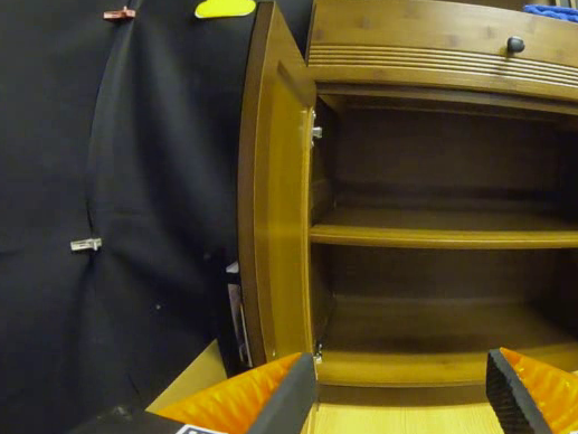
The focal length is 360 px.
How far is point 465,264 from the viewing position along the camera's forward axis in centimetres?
78.8

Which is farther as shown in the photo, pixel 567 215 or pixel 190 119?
pixel 190 119

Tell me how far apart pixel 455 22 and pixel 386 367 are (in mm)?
648

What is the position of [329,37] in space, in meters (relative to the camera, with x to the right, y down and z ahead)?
(0.039, -0.271, 0.424)

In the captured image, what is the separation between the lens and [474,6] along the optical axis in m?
0.37

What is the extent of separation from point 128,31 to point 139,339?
1016 mm

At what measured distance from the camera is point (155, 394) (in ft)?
3.36

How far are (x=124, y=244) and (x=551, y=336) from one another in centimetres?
109.8

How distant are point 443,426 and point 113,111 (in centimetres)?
111.8

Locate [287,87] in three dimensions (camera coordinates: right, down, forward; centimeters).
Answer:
(-0.5, -11.5, 26.9)

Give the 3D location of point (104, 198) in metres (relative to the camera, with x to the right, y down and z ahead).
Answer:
(-0.528, -0.044, 0.914)

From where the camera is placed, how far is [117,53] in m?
0.85

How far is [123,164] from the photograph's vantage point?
922 mm

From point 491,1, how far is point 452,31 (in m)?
0.52

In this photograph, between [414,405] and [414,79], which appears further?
[414,405]

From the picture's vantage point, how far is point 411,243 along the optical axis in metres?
0.45

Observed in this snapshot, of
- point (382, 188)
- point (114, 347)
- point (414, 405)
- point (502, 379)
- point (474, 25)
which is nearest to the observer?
point (502, 379)

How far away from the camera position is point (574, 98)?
0.34 metres

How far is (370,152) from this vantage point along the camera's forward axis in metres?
0.77

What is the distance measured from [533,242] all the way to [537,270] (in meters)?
0.45

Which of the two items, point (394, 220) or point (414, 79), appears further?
point (394, 220)

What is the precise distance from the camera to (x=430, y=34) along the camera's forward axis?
1.282 ft

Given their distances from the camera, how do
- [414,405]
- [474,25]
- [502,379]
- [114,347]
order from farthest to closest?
[114,347] > [414,405] > [474,25] > [502,379]
